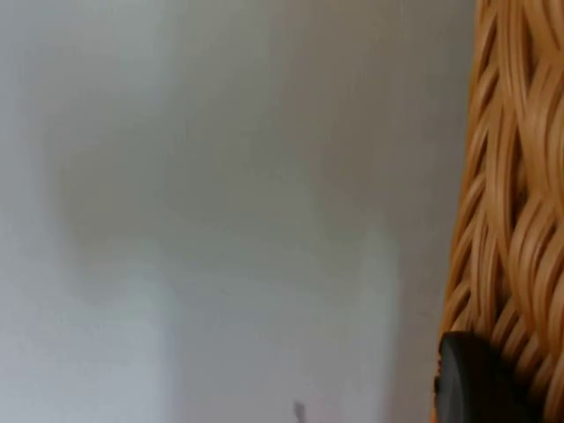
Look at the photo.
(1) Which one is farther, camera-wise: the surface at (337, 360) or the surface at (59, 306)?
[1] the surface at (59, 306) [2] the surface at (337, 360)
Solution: 2
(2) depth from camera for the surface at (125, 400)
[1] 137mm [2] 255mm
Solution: 1
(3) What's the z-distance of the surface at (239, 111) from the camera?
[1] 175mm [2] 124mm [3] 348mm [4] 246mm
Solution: 2
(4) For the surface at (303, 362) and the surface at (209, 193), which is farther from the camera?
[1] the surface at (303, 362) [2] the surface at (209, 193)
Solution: 1
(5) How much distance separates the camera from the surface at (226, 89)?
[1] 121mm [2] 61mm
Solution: 1
